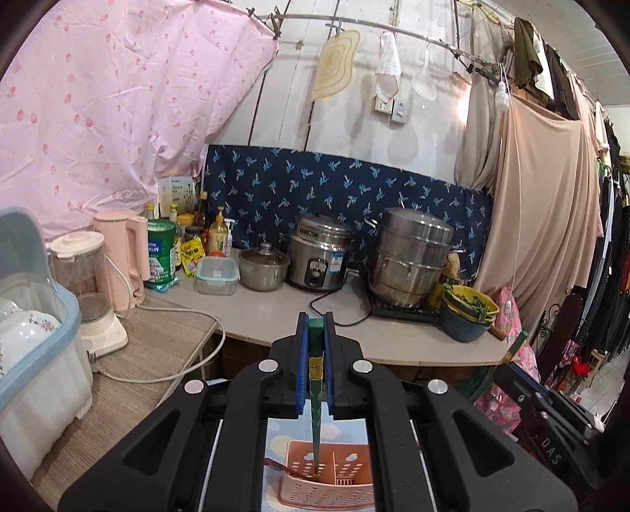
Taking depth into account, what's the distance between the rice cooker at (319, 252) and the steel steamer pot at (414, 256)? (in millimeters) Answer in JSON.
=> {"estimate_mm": 320}
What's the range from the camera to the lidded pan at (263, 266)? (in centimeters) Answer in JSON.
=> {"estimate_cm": 79.3}
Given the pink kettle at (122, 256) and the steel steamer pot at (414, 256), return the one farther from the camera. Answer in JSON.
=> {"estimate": "steel steamer pot"}
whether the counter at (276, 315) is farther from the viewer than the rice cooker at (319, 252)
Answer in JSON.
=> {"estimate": false}
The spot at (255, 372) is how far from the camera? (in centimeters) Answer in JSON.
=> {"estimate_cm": 7.2}
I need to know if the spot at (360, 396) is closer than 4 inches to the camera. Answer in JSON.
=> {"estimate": true}
